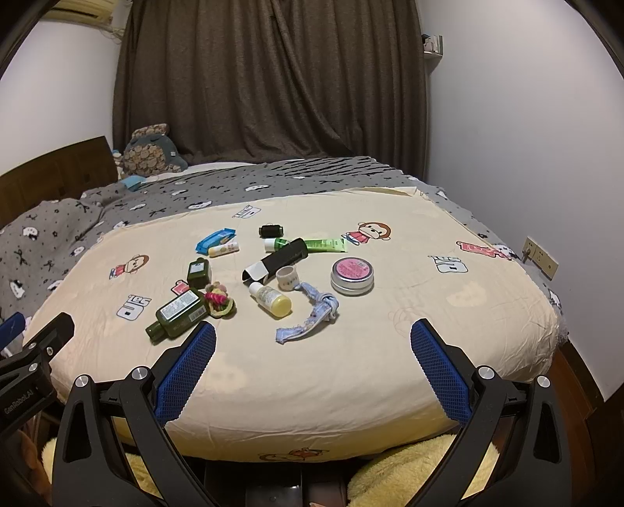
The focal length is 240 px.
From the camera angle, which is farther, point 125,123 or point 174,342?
point 125,123

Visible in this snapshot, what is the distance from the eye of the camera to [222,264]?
1.473 feet

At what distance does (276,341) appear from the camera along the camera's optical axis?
285 millimetres

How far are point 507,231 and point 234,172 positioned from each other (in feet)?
5.24

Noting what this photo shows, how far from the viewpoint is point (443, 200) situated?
0.69 metres

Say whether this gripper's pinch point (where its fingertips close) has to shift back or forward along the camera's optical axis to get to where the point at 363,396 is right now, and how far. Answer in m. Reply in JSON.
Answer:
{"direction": "forward", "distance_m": 0.100}

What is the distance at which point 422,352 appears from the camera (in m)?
0.10

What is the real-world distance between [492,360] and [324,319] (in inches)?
9.55

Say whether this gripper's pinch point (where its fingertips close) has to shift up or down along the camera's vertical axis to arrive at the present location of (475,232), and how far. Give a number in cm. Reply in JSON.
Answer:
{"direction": "up", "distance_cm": 9.7}

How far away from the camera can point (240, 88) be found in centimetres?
129.9

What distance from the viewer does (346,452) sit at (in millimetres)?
264

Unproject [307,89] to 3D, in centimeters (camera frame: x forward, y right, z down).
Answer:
(134.1, -2.8, -112.6)

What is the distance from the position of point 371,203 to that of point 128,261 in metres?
0.68

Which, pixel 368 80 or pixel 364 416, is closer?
pixel 364 416

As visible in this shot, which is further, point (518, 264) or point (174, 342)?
point (518, 264)

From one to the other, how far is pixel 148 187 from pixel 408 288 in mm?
1455

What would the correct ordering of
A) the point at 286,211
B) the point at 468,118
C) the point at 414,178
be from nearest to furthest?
the point at 286,211 → the point at 414,178 → the point at 468,118

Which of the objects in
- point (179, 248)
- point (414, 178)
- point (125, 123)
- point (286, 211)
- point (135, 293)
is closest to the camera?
point (135, 293)

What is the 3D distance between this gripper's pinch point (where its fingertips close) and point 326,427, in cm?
18.3

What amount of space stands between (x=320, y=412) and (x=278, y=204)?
1.897 feet

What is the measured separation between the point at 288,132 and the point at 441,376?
171.0cm

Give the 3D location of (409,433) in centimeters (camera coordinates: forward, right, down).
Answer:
(23.5, 13.0, 23.4)

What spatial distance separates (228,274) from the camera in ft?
1.37

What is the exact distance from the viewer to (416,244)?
471 millimetres

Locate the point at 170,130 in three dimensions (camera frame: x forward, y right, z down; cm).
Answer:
(143.8, -109.7, -98.3)

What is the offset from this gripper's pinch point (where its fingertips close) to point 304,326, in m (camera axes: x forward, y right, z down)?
(0.165, -0.010, 0.051)

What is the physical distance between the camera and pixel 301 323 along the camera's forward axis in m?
0.31
